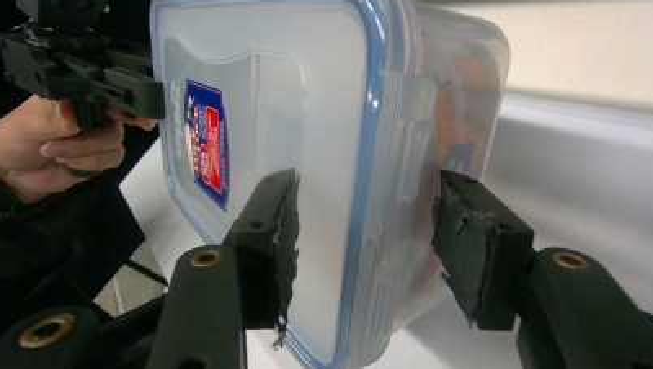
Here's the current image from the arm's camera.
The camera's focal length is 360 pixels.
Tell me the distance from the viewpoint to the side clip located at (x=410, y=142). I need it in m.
0.088
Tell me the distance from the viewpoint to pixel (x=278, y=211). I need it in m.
0.080
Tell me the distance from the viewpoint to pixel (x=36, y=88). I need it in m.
0.220
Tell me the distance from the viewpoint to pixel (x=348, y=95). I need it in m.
0.087
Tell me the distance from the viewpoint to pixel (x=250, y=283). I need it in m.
0.072
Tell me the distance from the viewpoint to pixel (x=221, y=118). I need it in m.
0.176
